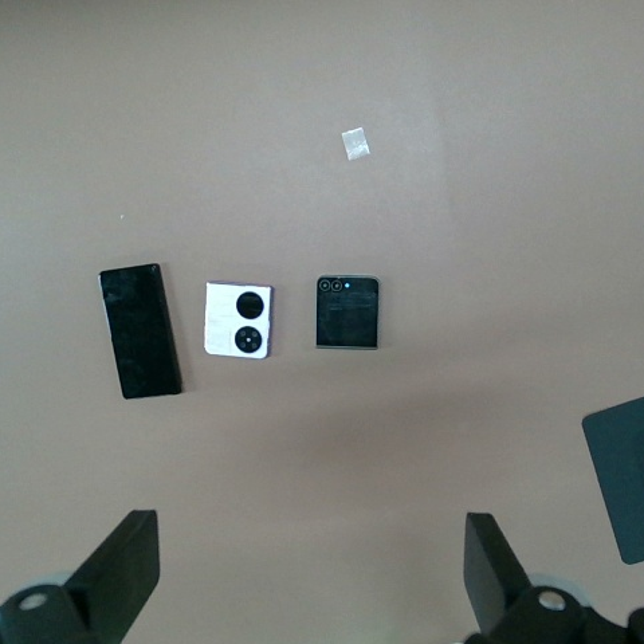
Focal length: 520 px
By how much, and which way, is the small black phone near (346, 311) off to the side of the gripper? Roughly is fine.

Right 1 centimeter

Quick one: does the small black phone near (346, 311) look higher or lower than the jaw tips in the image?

Higher

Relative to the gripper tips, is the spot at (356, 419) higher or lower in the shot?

Higher

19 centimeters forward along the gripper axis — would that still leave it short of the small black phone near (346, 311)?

Yes

